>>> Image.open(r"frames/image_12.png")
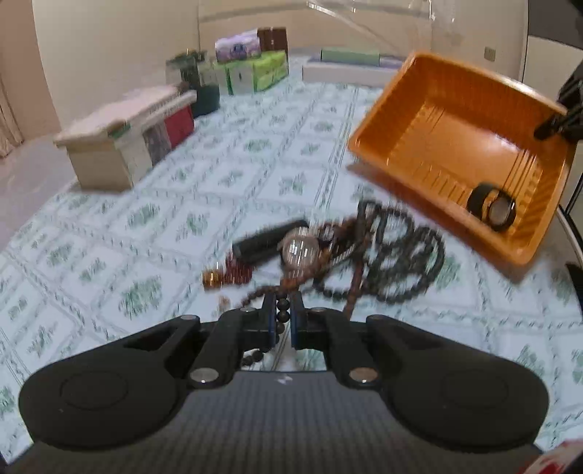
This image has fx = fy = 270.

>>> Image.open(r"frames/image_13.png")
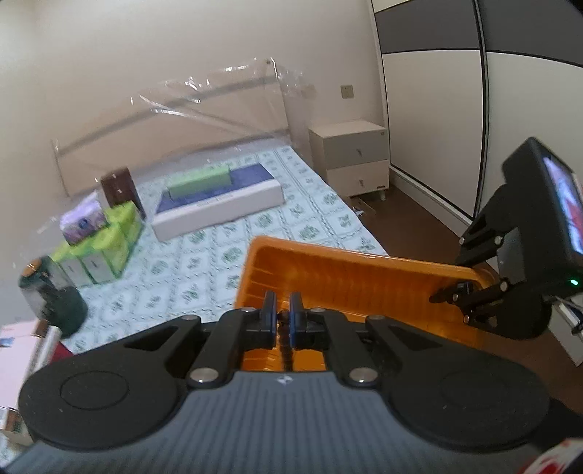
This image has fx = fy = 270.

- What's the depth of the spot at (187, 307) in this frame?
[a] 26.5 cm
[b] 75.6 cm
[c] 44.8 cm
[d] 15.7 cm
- [c] 44.8 cm
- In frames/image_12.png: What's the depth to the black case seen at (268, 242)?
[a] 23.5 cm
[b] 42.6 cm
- [a] 23.5 cm
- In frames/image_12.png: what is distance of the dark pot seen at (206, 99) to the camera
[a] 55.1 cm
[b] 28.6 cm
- [a] 55.1 cm
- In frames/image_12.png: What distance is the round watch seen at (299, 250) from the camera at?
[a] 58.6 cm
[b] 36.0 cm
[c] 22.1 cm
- [c] 22.1 cm
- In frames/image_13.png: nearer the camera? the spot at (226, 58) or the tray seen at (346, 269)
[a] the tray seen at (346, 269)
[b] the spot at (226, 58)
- [a] the tray seen at (346, 269)
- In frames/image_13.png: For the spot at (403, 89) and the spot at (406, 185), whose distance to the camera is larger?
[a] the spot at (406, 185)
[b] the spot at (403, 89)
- [a] the spot at (406, 185)
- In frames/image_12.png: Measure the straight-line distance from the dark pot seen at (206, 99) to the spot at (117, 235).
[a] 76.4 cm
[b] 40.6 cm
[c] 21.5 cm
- [b] 40.6 cm
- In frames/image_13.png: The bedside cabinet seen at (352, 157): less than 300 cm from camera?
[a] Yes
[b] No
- [a] Yes
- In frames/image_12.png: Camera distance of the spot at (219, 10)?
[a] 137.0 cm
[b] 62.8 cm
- [a] 137.0 cm
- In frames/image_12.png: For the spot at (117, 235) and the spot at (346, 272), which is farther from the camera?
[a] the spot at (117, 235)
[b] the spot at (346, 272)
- [a] the spot at (117, 235)
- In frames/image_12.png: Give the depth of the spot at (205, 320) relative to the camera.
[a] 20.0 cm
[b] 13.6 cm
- [a] 20.0 cm
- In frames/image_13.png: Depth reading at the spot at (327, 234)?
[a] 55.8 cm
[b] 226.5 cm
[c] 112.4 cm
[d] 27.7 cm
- [a] 55.8 cm
